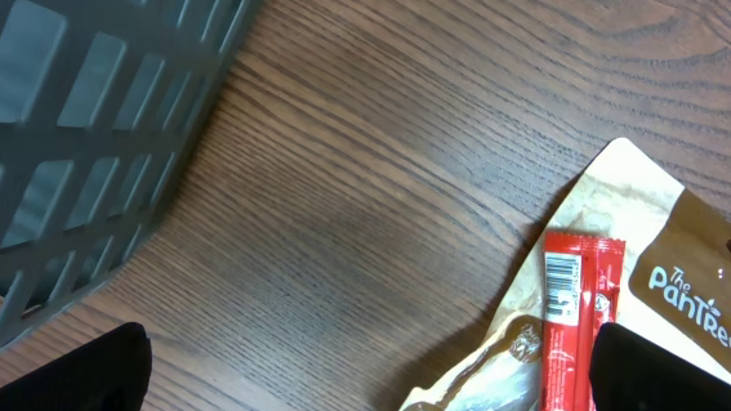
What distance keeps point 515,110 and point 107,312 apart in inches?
10.12

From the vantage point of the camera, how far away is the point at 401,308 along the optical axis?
23.1 cm

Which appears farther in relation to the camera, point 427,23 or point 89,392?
point 427,23

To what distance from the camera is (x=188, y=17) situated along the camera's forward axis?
0.151 metres

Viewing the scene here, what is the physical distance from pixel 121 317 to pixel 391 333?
0.518ft

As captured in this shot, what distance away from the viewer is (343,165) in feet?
0.738

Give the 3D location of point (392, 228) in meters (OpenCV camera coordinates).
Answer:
(0.015, 0.012, 0.227)

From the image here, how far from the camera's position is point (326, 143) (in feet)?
0.736

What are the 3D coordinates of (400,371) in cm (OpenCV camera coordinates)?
(1.9, 9.3, 23.5)

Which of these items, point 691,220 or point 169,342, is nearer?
point 691,220

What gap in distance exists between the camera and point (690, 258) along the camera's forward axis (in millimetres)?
201

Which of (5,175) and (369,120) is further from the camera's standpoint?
(369,120)

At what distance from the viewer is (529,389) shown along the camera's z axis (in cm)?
20.8

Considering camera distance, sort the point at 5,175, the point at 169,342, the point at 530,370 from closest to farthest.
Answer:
1. the point at 5,175
2. the point at 530,370
3. the point at 169,342

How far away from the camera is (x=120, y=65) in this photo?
12.4cm

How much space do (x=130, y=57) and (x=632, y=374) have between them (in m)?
0.153

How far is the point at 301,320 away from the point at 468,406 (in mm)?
99

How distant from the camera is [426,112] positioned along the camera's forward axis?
0.219 m

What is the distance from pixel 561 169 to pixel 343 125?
11.6 cm

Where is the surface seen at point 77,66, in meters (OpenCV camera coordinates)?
(-0.075, -0.036, 0.107)

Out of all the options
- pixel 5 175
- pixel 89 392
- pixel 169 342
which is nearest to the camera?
pixel 89 392

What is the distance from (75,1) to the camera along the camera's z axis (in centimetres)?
9.6

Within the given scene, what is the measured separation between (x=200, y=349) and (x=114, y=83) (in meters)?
0.170
